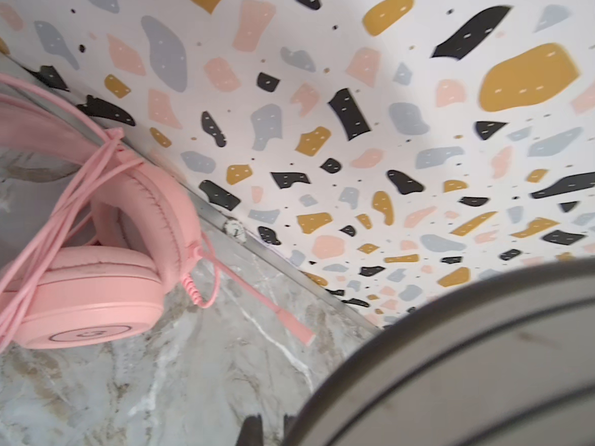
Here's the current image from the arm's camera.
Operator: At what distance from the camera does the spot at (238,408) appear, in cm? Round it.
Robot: Looking through the camera, the spot at (238,408) is about 37 cm away.
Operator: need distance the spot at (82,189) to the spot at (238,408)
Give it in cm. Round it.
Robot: The vector from the spot at (82,189) to the spot at (238,408) has a length of 28 cm.
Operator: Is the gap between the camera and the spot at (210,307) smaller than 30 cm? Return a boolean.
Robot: False
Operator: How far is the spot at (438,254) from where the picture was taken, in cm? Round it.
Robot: The estimated depth of the spot at (438,254) from the camera is 50 cm.
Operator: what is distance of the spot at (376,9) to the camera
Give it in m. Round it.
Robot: The camera sees the spot at (376,9) at a depth of 0.25 m.
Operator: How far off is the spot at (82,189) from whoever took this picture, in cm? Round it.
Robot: Relative to the camera, the spot at (82,189) sits at a depth of 21 cm.
